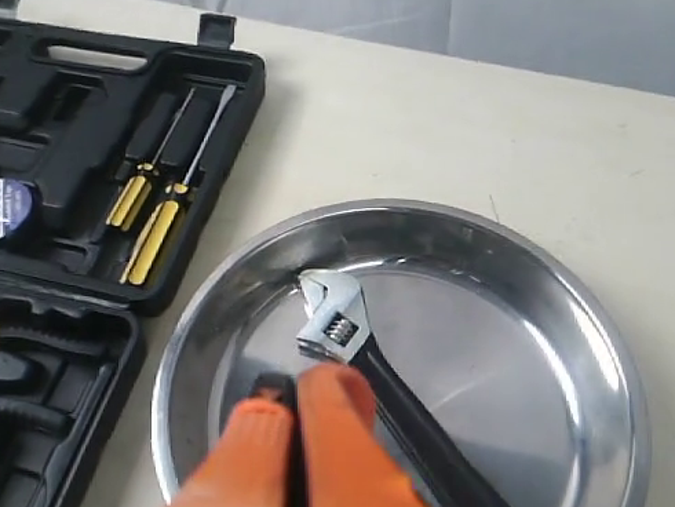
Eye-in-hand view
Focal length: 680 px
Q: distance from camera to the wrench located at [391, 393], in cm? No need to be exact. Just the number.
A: 37
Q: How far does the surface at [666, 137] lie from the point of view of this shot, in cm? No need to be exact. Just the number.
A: 48
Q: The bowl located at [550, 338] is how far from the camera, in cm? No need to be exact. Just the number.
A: 39
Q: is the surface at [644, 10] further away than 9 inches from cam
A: yes
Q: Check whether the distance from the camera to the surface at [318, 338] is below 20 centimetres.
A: no
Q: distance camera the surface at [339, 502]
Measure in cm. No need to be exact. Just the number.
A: 8
